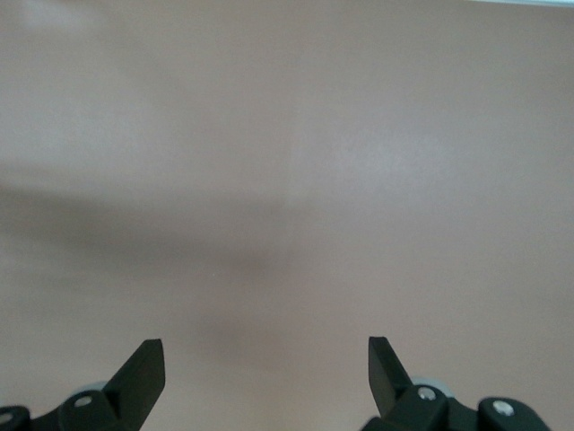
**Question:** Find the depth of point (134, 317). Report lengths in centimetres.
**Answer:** about 66.7 centimetres

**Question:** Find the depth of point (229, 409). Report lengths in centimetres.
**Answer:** about 66.6 centimetres

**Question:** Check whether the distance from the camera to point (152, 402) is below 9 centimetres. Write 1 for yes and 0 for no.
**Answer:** 0

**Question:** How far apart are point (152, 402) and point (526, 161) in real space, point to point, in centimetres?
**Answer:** about 63.1 centimetres

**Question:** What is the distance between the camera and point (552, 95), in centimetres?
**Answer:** about 54.3 centimetres

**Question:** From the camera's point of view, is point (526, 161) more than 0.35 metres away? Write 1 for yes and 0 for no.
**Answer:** 1

